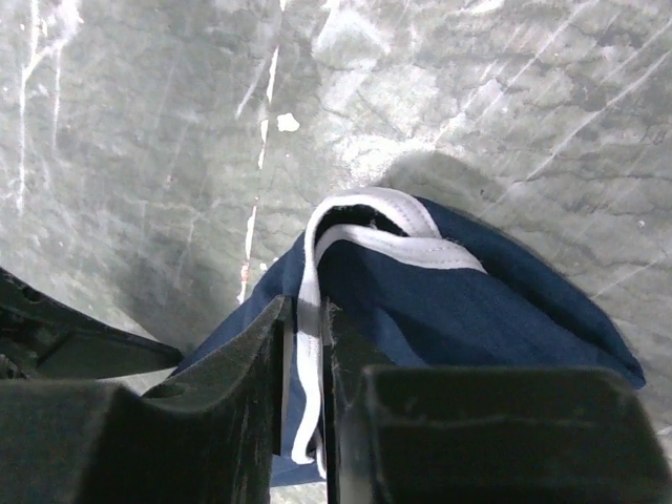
| pixel (502, 233) distance from lens | 125 mm. |
| which nearer pixel (76, 38) or pixel (568, 106) | Pixel (568, 106). |
| pixel (3, 203) depth beyond pixel (28, 411) | 278 mm. |
| real distance pixel (650, 361) to pixel (568, 106) | 68 mm. |
| pixel (650, 361) depth from viewpoint | 117 mm. |
| pixel (282, 47) z-depth | 141 mm. |
